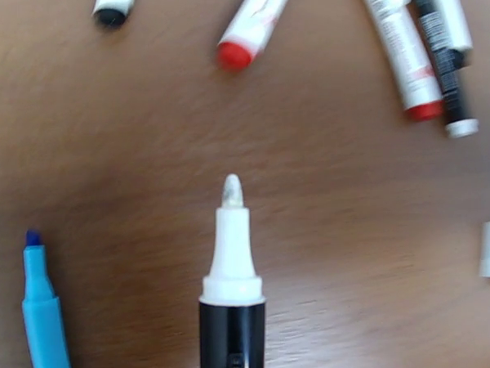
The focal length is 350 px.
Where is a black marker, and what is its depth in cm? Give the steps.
Location: (233, 302)
Opposite edges: (199, 318), (264, 318)
Apparent size = 264 - 199 = 65 px
Real size ≈ 1.3 cm
Depth = focal length · real size / apparent size = 350 · 1.3 / 65 = 7.0 cm
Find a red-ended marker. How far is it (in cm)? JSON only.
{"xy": [244, 40], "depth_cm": 12.4}
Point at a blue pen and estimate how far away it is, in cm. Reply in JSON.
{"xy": [42, 316], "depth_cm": 10.5}
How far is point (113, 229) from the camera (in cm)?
12.5
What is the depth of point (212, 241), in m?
0.13
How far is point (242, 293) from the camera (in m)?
0.07
